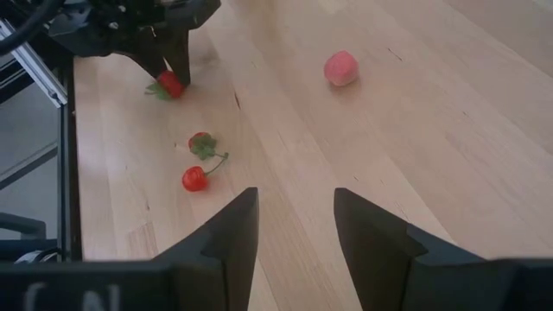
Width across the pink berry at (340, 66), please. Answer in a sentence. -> The pink berry at (340, 66) has a width of 1.2 inches.
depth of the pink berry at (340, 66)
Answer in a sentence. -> The camera is separated from the pink berry at (340, 66) by 10.5 inches.
